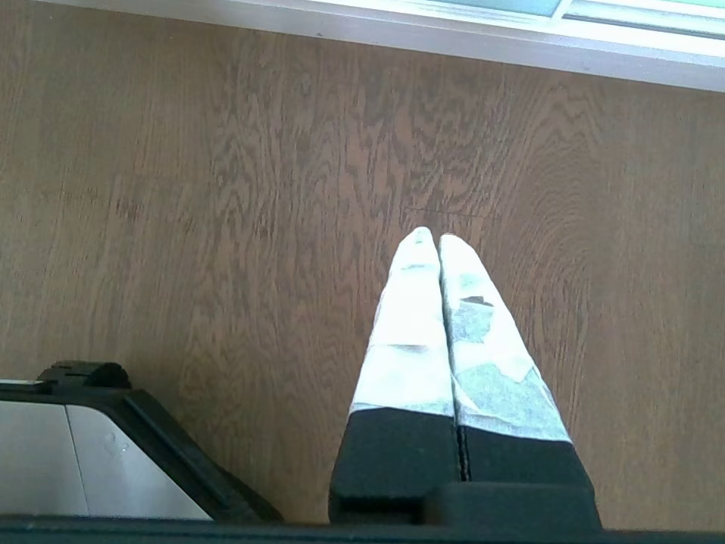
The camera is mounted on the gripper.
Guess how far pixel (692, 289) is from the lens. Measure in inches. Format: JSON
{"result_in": 25.0}

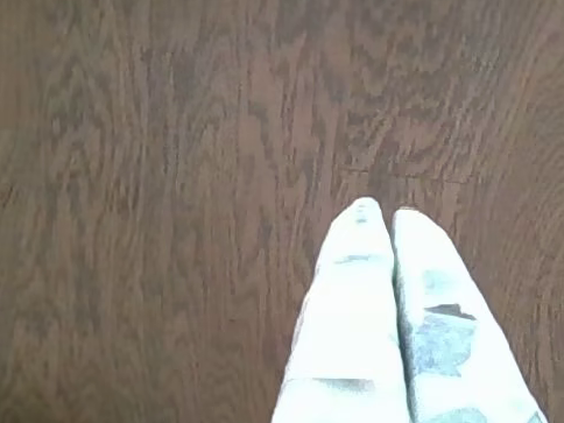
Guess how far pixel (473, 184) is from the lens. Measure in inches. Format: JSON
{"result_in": 25.6}

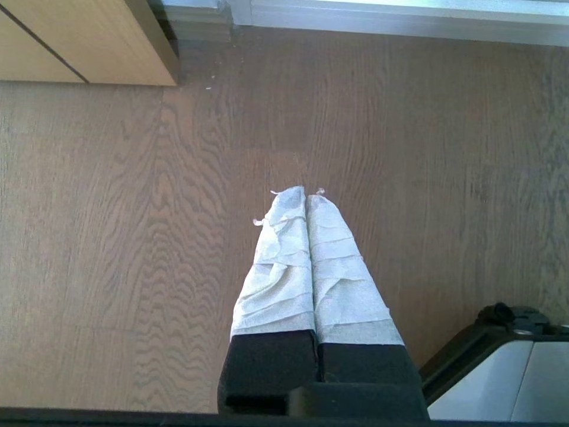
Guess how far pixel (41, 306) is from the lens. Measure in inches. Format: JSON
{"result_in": 24.7}

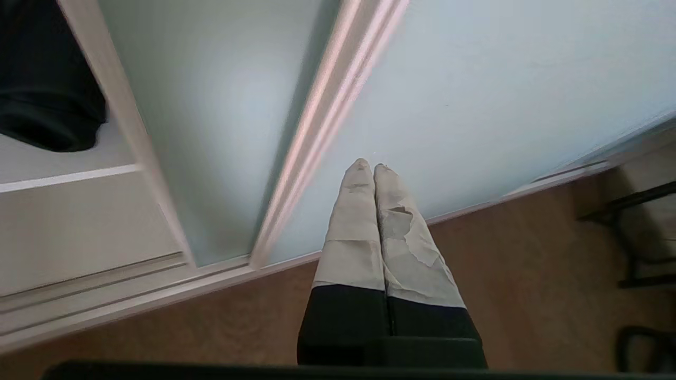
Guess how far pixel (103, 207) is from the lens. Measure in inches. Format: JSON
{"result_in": 31.3}

